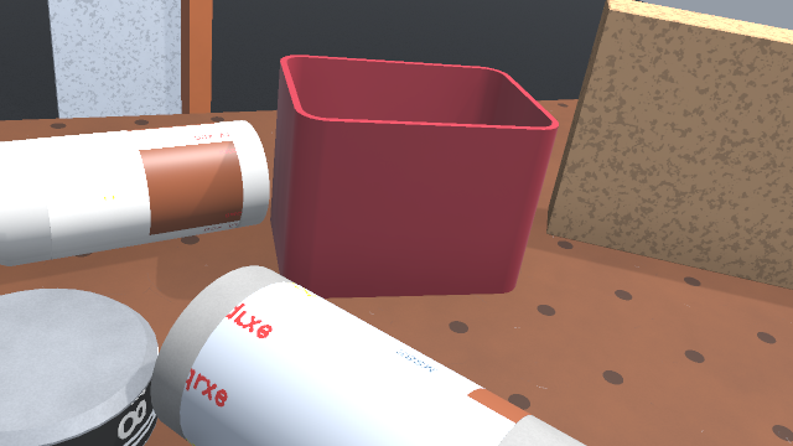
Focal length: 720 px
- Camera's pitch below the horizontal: 29°
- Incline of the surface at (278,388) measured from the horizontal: 42°
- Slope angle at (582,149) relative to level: 90°
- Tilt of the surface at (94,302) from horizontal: 0°
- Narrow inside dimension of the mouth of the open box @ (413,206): 8.6 centimetres
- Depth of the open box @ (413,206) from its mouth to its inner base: 9.4 centimetres
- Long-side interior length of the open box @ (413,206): 12.5 centimetres
